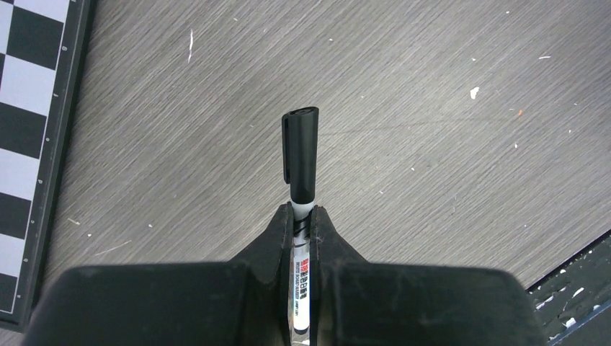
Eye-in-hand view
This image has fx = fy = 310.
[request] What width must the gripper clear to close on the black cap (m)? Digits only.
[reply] 0.013
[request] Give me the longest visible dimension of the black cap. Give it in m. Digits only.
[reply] 0.038
